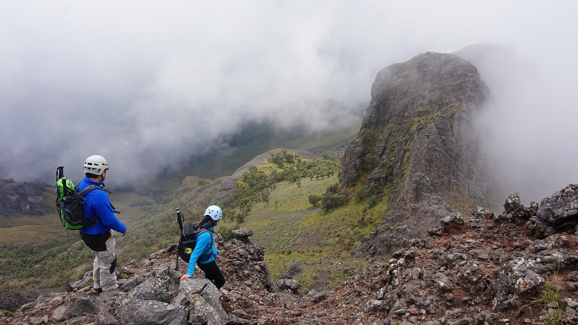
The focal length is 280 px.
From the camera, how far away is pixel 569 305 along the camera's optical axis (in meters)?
4.10

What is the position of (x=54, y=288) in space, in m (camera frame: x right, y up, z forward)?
(-35.11, -18.86, 41.31)

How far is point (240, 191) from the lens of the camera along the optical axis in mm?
75250

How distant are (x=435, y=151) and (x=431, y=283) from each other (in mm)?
21104

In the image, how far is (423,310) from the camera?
5949mm

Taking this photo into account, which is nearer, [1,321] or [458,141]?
[1,321]

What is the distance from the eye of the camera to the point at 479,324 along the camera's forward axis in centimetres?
491

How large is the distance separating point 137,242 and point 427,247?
6473 centimetres

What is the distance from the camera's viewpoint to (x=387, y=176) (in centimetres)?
3112

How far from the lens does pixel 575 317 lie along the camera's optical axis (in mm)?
3912

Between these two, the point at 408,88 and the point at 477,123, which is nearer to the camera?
the point at 477,123

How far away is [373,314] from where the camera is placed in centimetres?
698

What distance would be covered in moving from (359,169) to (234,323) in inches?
1243

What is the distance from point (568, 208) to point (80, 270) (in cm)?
6891

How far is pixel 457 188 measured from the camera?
24.4 m

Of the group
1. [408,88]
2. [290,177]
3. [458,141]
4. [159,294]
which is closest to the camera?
[159,294]

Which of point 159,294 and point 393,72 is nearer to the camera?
point 159,294

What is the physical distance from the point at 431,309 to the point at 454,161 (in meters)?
23.0

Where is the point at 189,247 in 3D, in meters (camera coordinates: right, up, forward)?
(-2.44, -2.08, 6.77)

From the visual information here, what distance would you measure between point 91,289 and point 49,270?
71.6 meters

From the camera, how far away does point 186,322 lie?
565 centimetres

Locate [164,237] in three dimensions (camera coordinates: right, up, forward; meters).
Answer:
(-27.59, -16.56, 61.00)

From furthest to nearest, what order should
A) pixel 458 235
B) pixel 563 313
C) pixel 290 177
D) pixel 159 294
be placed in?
pixel 290 177 → pixel 458 235 → pixel 159 294 → pixel 563 313
